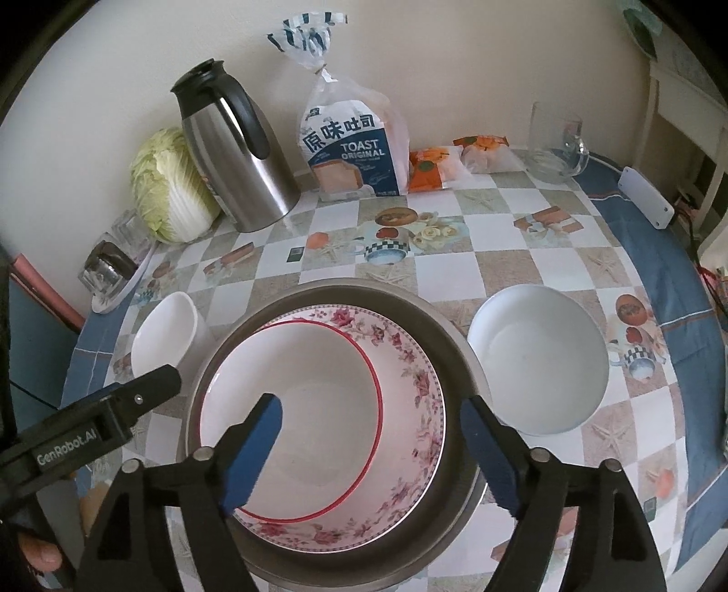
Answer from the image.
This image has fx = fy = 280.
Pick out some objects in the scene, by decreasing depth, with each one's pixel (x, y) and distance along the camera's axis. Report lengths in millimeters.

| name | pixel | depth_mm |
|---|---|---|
| bag of toast bread | [481, 154] | 332 |
| orange snack packet | [437, 168] | 325 |
| plain white bowl | [175, 334] | 293 |
| clear glass mug | [557, 151] | 287 |
| bag of toast bread | [351, 137] | 282 |
| plain white bowl | [544, 360] | 190 |
| white bowl with red rim | [403, 466] | 161 |
| large metal basin | [457, 487] | 132 |

